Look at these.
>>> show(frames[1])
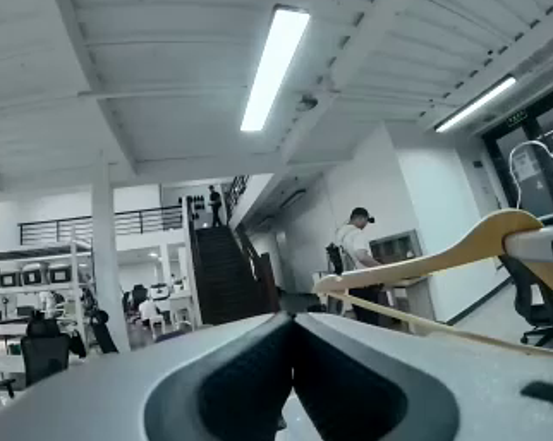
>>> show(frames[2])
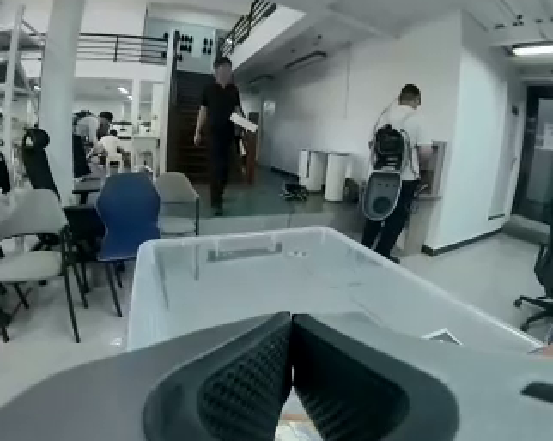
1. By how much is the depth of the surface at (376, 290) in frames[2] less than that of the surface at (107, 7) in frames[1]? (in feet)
1.8
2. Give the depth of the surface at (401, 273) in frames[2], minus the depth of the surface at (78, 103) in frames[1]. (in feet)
-4.3
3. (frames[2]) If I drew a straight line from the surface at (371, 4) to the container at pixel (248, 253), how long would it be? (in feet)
10.5
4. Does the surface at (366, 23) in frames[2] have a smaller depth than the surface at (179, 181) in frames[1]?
Yes
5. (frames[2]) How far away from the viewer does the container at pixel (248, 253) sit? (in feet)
1.9
